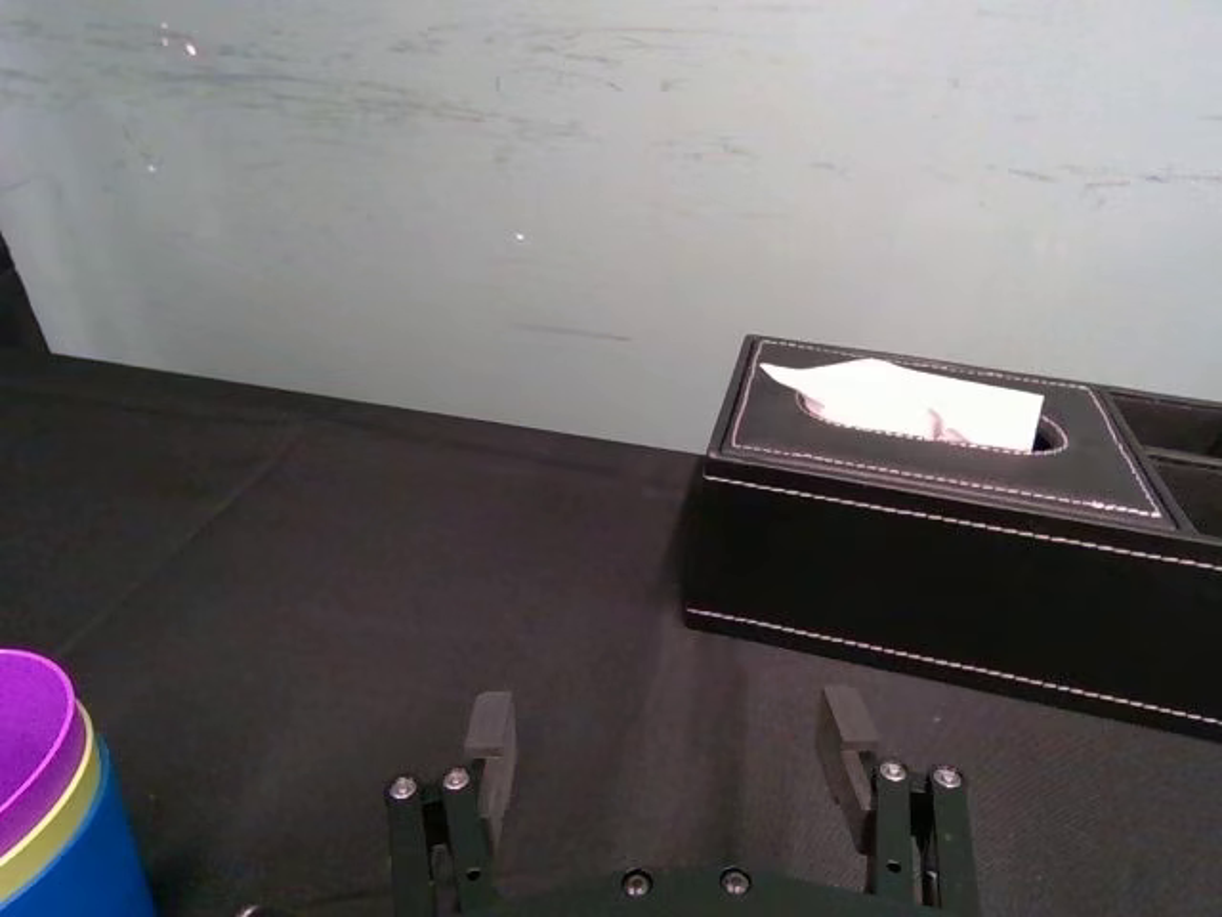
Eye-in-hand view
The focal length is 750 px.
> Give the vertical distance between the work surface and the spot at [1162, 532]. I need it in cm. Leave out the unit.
9.5
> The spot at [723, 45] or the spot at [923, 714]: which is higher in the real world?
spot at [723, 45]
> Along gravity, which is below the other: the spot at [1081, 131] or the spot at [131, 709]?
spot at [131, 709]
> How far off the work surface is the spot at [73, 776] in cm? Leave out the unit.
9.4
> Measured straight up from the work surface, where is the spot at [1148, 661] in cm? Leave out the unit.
3.6
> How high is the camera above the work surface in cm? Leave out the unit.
25.5
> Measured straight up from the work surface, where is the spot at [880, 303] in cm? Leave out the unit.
1.9
